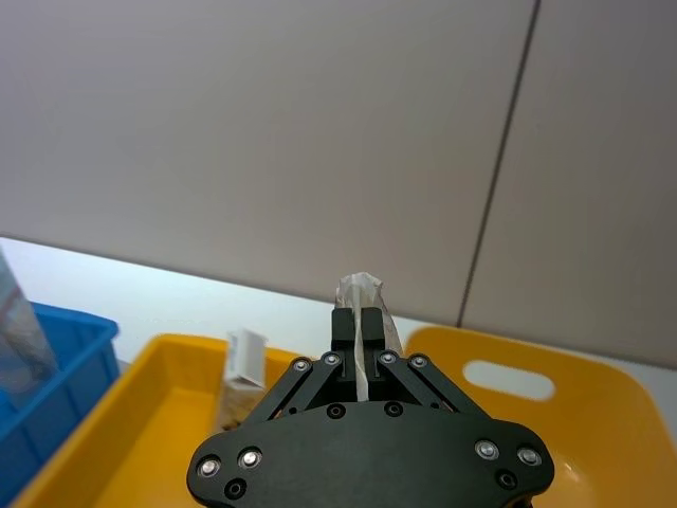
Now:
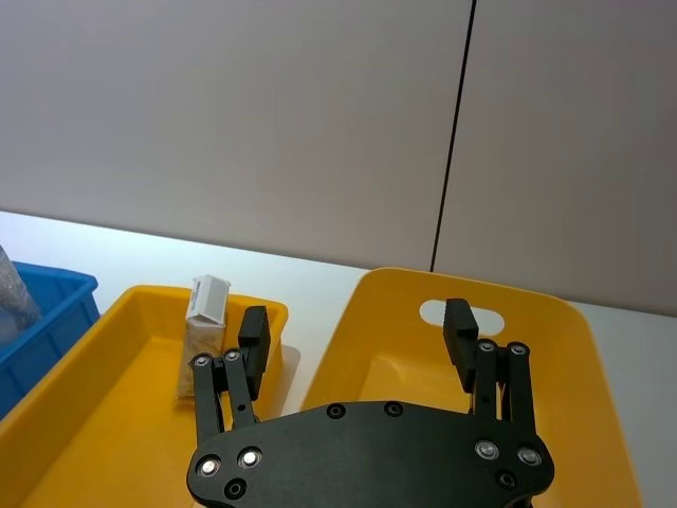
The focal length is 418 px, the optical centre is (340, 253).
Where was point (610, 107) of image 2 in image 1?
[663, 167]
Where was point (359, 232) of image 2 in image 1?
[389, 278]
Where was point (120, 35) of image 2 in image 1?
[156, 72]
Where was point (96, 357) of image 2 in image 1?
[120, 415]
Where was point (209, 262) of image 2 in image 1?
[231, 304]
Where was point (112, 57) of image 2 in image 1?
[146, 93]
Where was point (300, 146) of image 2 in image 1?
[335, 190]
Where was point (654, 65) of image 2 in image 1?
out of view
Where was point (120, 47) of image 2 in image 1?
[155, 83]
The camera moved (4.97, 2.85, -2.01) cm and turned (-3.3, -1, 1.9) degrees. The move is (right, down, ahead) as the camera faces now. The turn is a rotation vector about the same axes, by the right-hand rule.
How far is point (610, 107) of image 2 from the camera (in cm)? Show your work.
Same point in image 1: (663, 167)
Lens distortion: small
Corrected for the turn = (663, 167) rotated by (3.3, 1, -1.9) degrees = (676, 129)
Shift in x = 676 - 610 = 66 px
Pixels from centre = 676 - 340 = 336 px
Depth = (focal length * move right - pixels from centre * move ahead) / shift = (418 * 4.97 - 336 * (-2.01)) / 66 = (2077.46 - (-675.36)) / 66 = 2752.82 / 66 = 41.7 cm
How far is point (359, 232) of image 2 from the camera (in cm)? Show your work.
Same point in image 1: (389, 278)
Lens distortion: small
Corrected for the turn = (389, 278) rotated by (3.3, 1, -1.9) degrees = (397, 252)
Shift in x = 397 - 359 = 38 px
Pixels from centre = 397 - 340 = 57 px
Depth = (focal length * move right - pixels from centre * move ahead) / shift = (418 * 4.97 - 57 * (-2.01)) / 38 = (2077.46 - (-114.57)) / 38 = 2192.03 / 38 = 57.7 cm
